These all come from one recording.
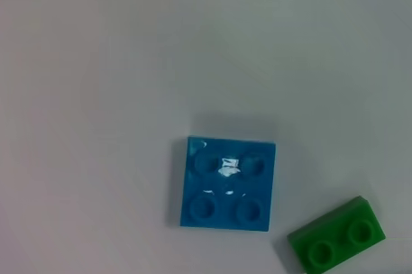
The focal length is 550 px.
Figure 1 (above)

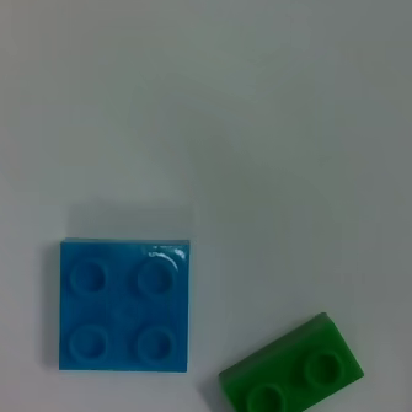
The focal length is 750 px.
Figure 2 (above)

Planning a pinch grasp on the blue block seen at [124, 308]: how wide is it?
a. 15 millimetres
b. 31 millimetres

b. 31 millimetres

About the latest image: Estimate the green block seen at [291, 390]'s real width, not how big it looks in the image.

17 millimetres

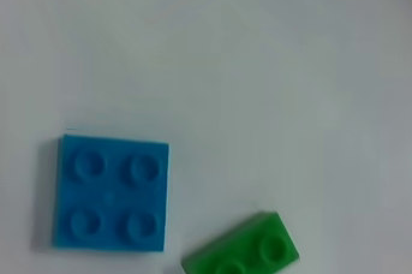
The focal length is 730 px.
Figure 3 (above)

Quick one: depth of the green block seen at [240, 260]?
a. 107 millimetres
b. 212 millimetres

b. 212 millimetres

